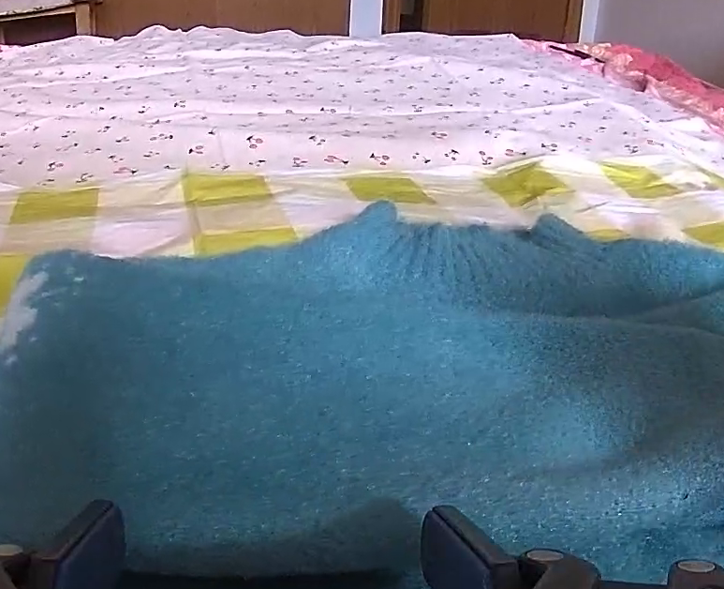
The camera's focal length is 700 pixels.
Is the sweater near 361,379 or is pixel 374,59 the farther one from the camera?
Pixel 374,59
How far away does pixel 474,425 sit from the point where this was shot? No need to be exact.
220 mm
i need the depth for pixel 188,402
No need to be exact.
210 mm
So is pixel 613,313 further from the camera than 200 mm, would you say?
Yes
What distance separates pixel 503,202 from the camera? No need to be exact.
490 mm
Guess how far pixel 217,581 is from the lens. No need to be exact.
173 mm
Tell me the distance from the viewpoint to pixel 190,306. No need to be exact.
255 mm
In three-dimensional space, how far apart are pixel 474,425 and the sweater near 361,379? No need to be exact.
42 mm
